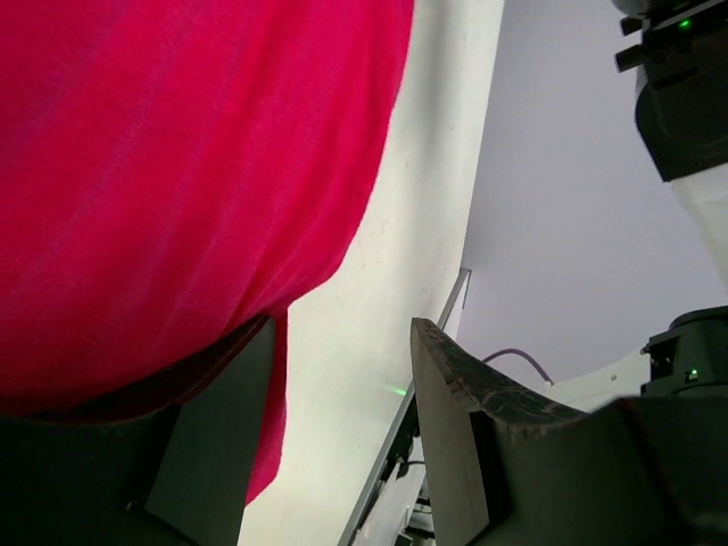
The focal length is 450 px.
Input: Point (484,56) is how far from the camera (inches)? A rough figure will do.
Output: 17 in
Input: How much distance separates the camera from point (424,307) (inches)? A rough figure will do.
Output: 19 in
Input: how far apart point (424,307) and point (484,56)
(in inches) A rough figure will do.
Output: 10 in
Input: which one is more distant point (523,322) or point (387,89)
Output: point (523,322)
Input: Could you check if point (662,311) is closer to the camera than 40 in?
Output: yes
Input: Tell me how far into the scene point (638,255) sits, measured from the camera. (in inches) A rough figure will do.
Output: 26 in
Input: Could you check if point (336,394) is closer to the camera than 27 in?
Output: yes
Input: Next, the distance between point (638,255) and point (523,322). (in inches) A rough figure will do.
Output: 9 in
